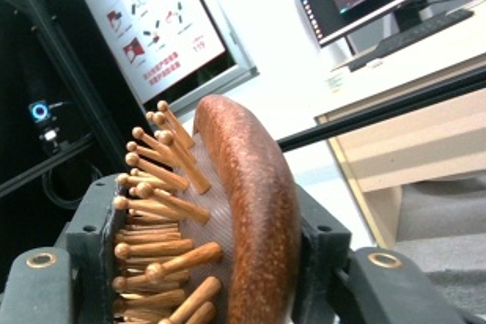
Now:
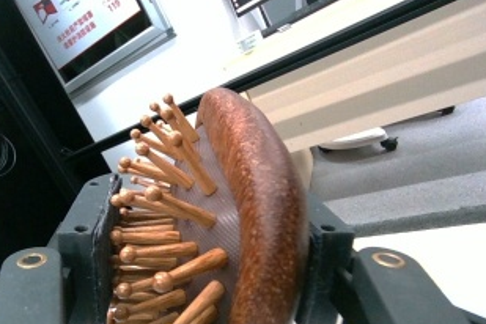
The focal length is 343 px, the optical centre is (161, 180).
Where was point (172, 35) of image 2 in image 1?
[255, 73]
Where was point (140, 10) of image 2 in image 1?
[225, 50]
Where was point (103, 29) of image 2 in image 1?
[187, 67]
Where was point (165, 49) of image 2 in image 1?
[248, 86]
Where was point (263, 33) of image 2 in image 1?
[350, 67]
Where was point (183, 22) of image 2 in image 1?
[267, 61]
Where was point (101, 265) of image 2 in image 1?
on the gripper
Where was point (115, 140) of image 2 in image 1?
hidden
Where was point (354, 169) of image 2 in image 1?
[454, 204]
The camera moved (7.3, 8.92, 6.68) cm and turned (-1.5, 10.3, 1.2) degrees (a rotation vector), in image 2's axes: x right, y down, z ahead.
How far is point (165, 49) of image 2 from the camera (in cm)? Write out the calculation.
Same point in image 1: (248, 86)
Lens distortion: small
Corrected for the turn = (248, 86) rotated by (1.5, -10.3, -1.2) degrees = (183, 78)
Shift in y = 78 − 49 = 29 px
Pixels from centre = 78 − 180 = -102 px
Depth = (focal length × move down − pixels from centre × move ahead) / shift = (343 × 8.92 − (-102) × 6.68) / 29 = (3059.56 − (-681.36)) / 29 = 3740.92 / 29 = 129.0 cm
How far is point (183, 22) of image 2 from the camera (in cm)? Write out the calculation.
Same point in image 1: (267, 61)
Lens distortion: small
Corrected for the turn = (267, 61) rotated by (1.5, -10.3, -1.2) degrees = (201, 54)
Shift in y = 54 − 22 = 32 px
Pixels from centre = 54 − 180 = -126 px
Depth = (focal length × move down − pixels from centre × move ahead) / shift = (343 × 8.92 − (-126) × 6.68) / 32 = (3059.56 − (-841.68)) / 32 = 3901.24 / 32 = 121.9 cm
